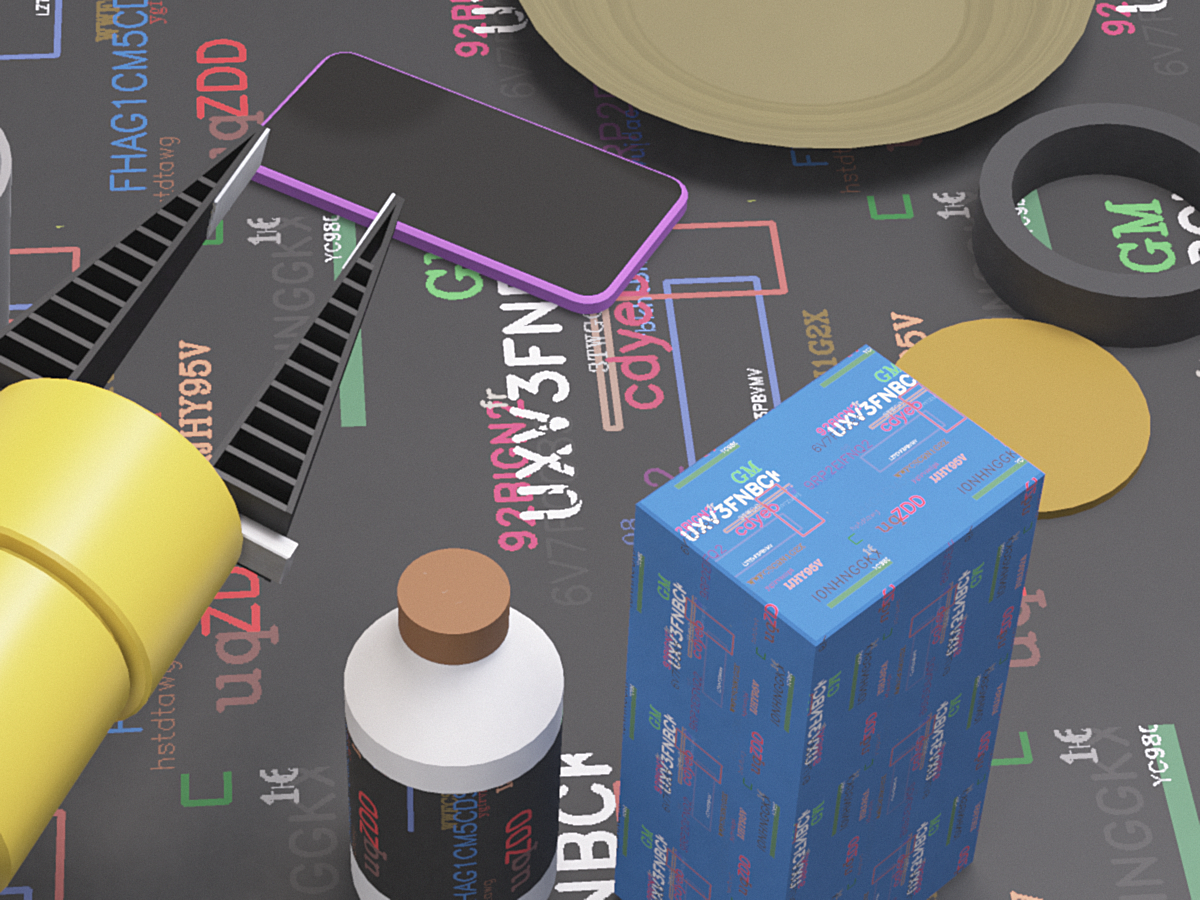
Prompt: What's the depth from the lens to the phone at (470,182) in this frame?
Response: I'd estimate 117.6 centimetres.

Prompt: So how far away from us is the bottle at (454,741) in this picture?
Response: Approximately 90.4 centimetres.

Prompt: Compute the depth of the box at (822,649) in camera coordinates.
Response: It's roughly 83.2 centimetres from the lens.

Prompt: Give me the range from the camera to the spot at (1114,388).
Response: Close to 112.2 centimetres.

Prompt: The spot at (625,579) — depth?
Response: Somewhere near 106.4 centimetres.

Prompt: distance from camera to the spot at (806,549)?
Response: 84.8 centimetres, roughly.

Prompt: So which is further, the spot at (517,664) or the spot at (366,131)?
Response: My answer is the spot at (366,131).

